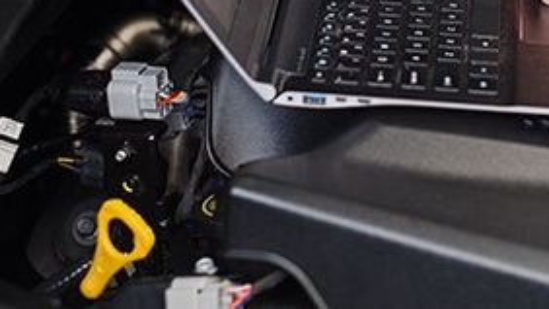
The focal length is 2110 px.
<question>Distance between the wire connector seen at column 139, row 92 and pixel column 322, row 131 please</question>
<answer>0.4 feet.</answer>
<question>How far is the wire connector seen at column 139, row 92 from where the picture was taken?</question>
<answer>4.0 feet.</answer>
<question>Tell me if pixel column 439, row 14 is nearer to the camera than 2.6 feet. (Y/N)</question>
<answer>N.</answer>
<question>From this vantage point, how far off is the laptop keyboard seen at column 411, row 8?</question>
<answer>4.1 feet.</answer>
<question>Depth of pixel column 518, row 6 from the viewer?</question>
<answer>4.2 feet.</answer>
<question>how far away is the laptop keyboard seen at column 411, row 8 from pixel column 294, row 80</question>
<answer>0.3 feet.</answer>
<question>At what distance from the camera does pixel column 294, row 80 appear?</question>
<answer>3.9 feet.</answer>
